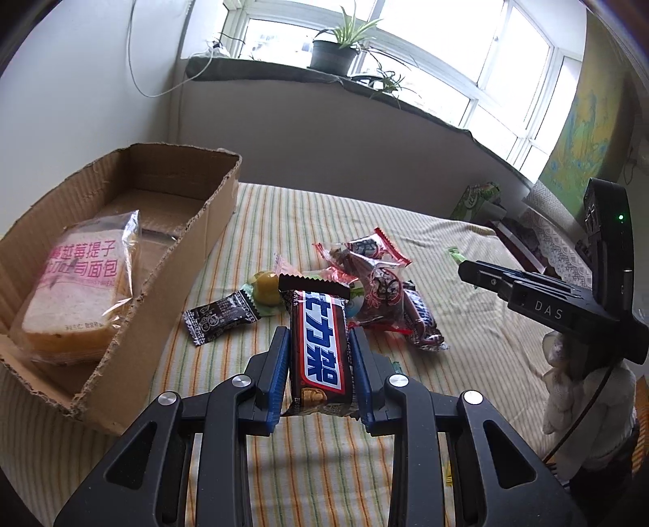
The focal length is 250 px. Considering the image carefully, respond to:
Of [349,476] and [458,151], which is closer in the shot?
[349,476]

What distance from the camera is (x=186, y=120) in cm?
55.8

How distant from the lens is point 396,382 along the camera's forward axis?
2.98 inches

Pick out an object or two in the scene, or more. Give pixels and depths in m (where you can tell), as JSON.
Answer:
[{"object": "wrapped bread pack", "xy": [77, 295]}, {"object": "open cardboard box", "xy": [175, 307], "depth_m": 0.144}, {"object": "potted plant", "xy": [333, 53]}, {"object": "black sachet", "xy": [221, 314], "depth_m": 0.161}, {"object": "brown chocolate bar", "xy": [320, 348], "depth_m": 0.107}]

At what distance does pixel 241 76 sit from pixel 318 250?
612 millimetres

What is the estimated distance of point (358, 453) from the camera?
0.395 ft

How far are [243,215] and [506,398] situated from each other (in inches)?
13.45

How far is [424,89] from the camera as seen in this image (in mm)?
1214

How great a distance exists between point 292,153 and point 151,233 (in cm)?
59.0

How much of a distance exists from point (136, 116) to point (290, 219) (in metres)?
0.470

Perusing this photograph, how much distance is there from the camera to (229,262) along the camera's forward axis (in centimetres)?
21.0

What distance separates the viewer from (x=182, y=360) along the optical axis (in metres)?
0.133

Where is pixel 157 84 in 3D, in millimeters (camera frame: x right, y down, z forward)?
(-398, -453, 384)

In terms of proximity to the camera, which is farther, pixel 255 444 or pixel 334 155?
pixel 334 155

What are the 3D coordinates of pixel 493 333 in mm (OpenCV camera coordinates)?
(205, 75, 236)

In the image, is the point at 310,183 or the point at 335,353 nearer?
the point at 335,353

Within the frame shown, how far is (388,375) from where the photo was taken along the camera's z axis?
3.21 inches

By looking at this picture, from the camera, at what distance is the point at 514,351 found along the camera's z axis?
0.725ft
